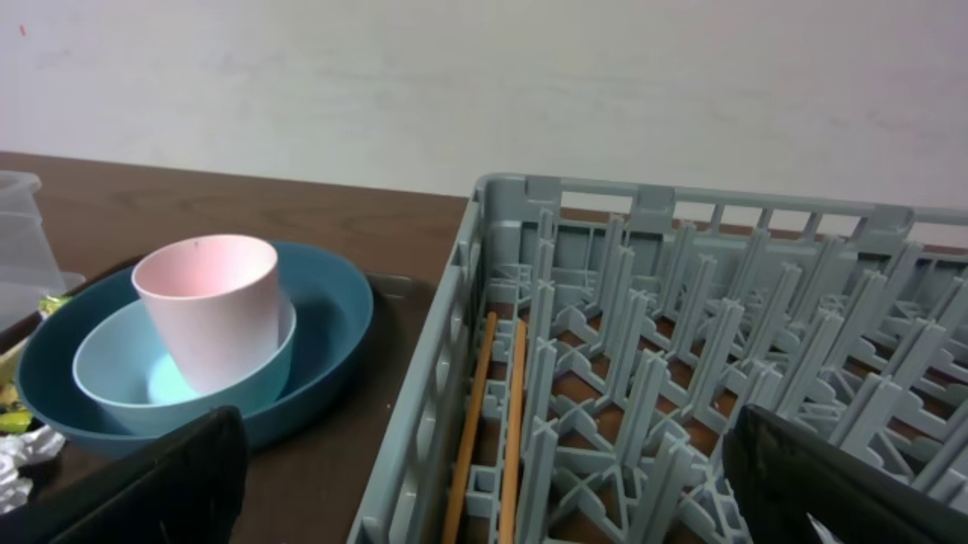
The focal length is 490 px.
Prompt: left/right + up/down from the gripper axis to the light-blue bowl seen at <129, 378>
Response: 0.211 metres to the left, 0.109 metres down

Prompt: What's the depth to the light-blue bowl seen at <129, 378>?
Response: Around 0.291 metres

